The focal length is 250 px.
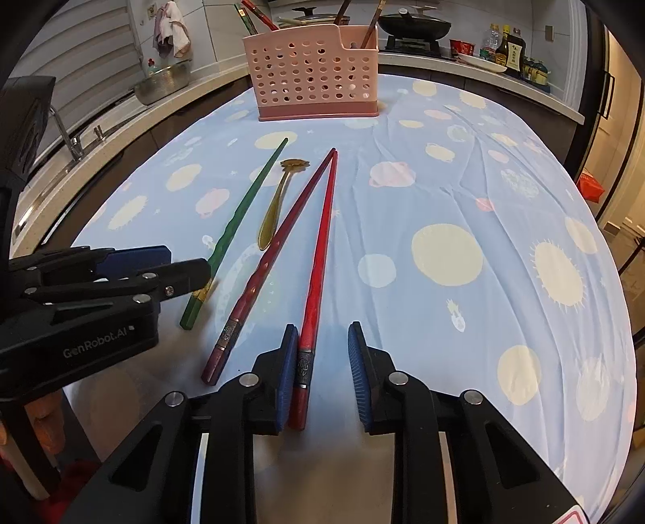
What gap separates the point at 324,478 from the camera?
0.273ft

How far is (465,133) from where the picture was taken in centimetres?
26.9

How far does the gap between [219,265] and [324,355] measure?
9.5cm

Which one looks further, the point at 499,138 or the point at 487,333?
the point at 499,138

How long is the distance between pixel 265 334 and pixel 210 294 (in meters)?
0.049

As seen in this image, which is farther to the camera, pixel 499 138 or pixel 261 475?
pixel 499 138

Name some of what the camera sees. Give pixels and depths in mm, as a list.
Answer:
- bright red chopstick (321, 258): 156 mm
- dark red chopstick (266, 266): 156 mm
- pink holder (317, 73): 260 mm

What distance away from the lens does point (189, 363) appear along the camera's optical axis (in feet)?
0.397

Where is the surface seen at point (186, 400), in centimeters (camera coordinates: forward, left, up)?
(6.2, 4.3, -4.1)

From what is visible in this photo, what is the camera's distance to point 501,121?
0.322m

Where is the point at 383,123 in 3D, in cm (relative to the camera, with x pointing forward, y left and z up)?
(28.4, -7.8, 19.5)

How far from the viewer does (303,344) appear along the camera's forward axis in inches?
4.80

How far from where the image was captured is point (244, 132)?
1.001 feet

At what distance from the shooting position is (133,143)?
1.366 feet

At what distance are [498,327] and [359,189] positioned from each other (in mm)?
147

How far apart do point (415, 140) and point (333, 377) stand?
26.7cm

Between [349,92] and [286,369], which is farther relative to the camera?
[349,92]

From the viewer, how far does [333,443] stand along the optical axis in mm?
94
